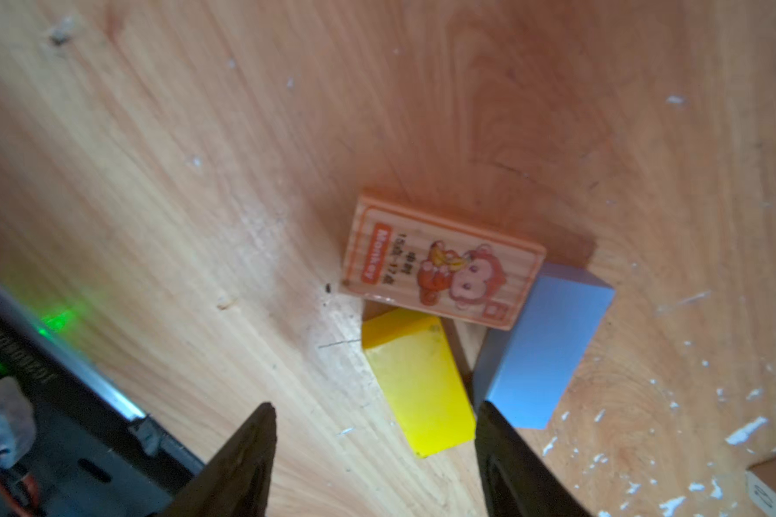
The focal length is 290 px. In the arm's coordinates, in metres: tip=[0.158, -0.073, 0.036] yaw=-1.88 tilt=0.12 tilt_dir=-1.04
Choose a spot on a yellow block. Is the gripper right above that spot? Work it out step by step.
Yellow block: at (403, 338)
Spot straight below the gripper: (373, 389)
Gap right in the picture ≈ 0.010 m
Gap up in the picture ≈ 0.020 m
Picture right, in the arm's axes = (cos(yaw), sin(yaw)) = (cos(-1.88), sin(-1.88)) = (-0.304, -0.953)
Picture up, in the arm's axes = (-sin(yaw), cos(yaw)) = (0.953, -0.304)
Move = gap right · picture right + gap up · picture up = 0.010 · (-0.304, -0.953) + 0.020 · (0.953, -0.304) = (0.016, -0.016) m
Target = tip + move = (0.158, -0.073) + (0.016, -0.016) = (0.174, -0.089) m
Distance to move = √(0.016² + (-0.016)²) = 0.023 m
Lined up (within 0.02 m)? 0.023 ≥ 0.02, so no
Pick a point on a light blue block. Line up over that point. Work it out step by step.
Light blue block: at (531, 356)
Spot straight below the gripper: (373, 389)
Gap right in the picture ≈ 0.056 m
Gap up in the picture ≈ 0.011 m
Picture right, in the arm's axes = (cos(yaw), sin(yaw)) = (cos(-1.88), sin(-1.88)) = (-0.304, -0.953)
Picture up, in the arm's axes = (-sin(yaw), cos(yaw)) = (0.953, -0.304)
Move = gap right · picture right + gap up · picture up = 0.056 · (-0.304, -0.953) + 0.011 · (0.953, -0.304) = (-0.007, -0.057) m
Target = tip + move = (0.158, -0.073) + (-0.007, -0.057) = (0.151, -0.130) m
Distance to move = √((-0.007)² + (-0.057)²) = 0.057 m
Lined up before moving (within 0.02 m)? 0.057 ≥ 0.02, so no
